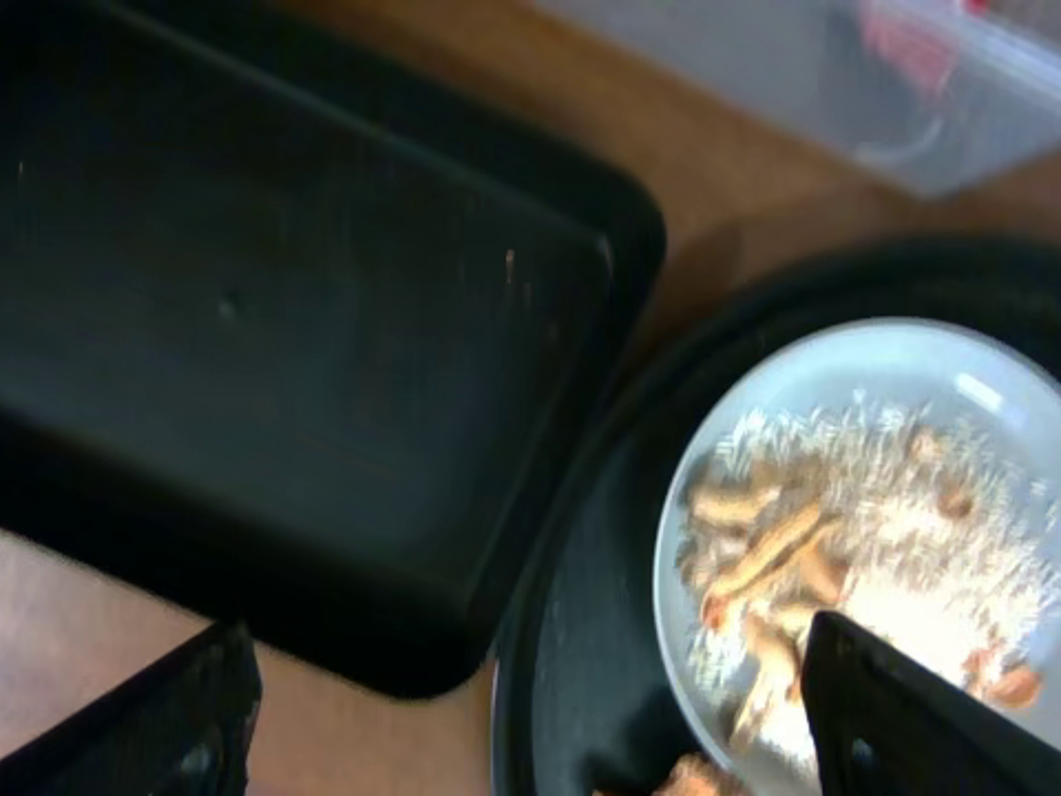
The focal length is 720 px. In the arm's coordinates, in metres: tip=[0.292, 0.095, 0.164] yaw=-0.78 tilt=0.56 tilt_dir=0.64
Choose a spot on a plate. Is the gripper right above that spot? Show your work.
Plate: at (889, 531)
Going straight down, the gripper lands at: (491, 537)
Error right in the picture ≈ 0.144 m
Error up in the picture ≈ 0.003 m
Picture right, in the arm's axes = (cos(yaw), sin(yaw)) = (cos(-0.78), sin(-0.78)) = (0.711, -0.703)
Picture up, in the arm's axes = (-sin(yaw), cos(yaw)) = (0.703, 0.711)
Move = error right × picture right + error up × picture up = 0.144 × (0.711, -0.703) + 0.003 × (0.703, 0.711) = (0.104, -0.099) m
New position = tip + move = (0.292, 0.095) + (0.104, -0.099) = (0.396, -0.004) m
Distance to move = √(0.104² + (-0.099)²) = 0.144 m
Lined up (within 0.02 m)? 0.144 ≥ 0.02, so no
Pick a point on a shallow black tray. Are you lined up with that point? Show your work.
Shallow black tray: at (248, 310)
Going straight down, the gripper lands at: (491, 537)
Error right in the picture ≈ -0.091 m
Error up in the picture ≈ 0.082 m
Picture right, in the arm's axes = (cos(yaw), sin(yaw)) = (cos(-0.78), sin(-0.78)) = (0.711, -0.703)
Picture up, in the arm's axes = (-sin(yaw), cos(yaw)) = (0.703, 0.711)
Move = error right × picture right + error up × picture up = -0.091 × (0.711, -0.703) + 0.082 × (0.703, 0.711) = (-0.007, 0.122) m
New position = tip + move = (0.292, 0.095) + (-0.007, 0.122) = (0.285, 0.217) m
Distance to move = √((-0.007)² + 0.122²) = 0.122 m
Lined up (within 0.02 m)? 0.122 ≥ 0.02, so no
